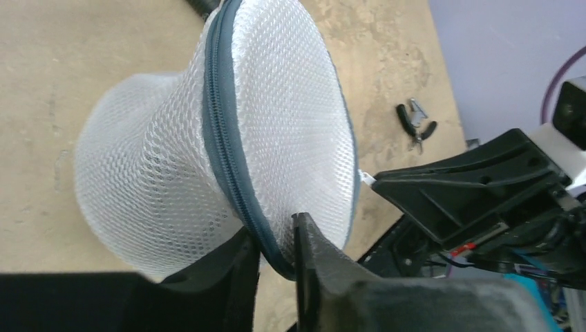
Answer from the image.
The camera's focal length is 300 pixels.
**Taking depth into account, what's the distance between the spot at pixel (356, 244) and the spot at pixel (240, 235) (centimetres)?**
Approximately 30.6 centimetres

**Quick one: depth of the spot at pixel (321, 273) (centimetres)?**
Approximately 7.6 centimetres

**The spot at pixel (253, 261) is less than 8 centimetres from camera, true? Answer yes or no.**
No

